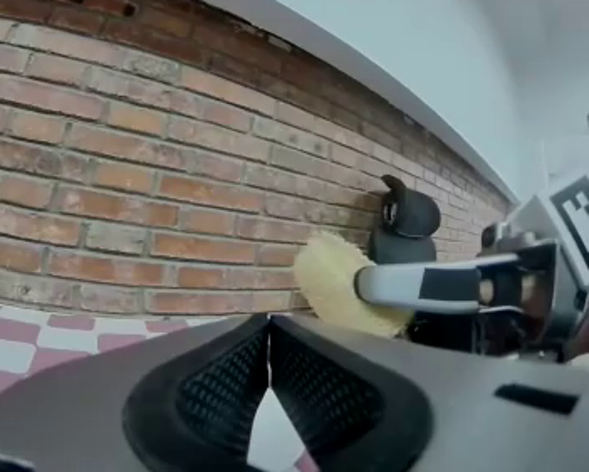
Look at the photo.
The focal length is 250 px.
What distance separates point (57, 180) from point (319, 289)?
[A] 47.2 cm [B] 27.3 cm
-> A
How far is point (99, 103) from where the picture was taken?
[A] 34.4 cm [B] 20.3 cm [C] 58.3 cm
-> A
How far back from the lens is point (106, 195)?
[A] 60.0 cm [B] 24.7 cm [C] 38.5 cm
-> C
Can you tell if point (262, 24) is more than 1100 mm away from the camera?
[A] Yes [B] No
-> B
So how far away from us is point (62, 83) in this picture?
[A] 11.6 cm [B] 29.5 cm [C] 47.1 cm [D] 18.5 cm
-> B
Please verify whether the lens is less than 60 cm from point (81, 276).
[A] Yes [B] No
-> A
